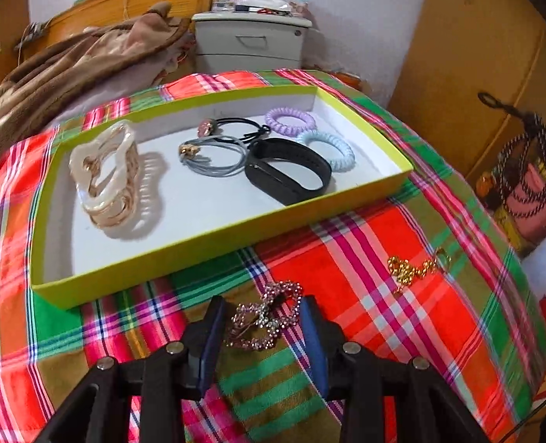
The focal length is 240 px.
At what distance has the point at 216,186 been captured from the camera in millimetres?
169

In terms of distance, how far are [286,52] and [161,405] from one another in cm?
92.3

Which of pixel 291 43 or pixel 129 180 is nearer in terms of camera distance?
pixel 129 180

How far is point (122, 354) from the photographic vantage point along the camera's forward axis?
9.3 cm

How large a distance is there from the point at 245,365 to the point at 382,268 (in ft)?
0.357

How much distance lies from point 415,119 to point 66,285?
4.291ft

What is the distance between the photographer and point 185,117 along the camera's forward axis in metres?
0.204

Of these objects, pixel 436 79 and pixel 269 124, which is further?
pixel 436 79

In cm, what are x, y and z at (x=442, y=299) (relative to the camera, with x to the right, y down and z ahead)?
(13.0, 5.6, 14.1)

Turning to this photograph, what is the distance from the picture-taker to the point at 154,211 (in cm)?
14.8

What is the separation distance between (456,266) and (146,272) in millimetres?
236

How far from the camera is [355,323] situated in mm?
124

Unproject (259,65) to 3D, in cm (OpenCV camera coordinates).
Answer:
(-4.3, -56.9, 73.5)

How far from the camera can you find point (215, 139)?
7.71 inches

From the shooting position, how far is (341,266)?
146 mm

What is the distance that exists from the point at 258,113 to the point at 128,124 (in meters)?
0.137

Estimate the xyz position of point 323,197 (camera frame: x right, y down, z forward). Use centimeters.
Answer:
(2.9, -1.4, 13.3)

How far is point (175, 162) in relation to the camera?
0.180 meters

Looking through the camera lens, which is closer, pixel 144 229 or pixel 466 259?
pixel 144 229

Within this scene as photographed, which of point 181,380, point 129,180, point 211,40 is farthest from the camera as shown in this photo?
point 211,40

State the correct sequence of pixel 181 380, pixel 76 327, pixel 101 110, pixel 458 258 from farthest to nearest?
1. pixel 101 110
2. pixel 458 258
3. pixel 76 327
4. pixel 181 380

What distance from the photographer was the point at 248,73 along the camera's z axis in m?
0.310

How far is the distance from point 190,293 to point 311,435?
0.102 meters
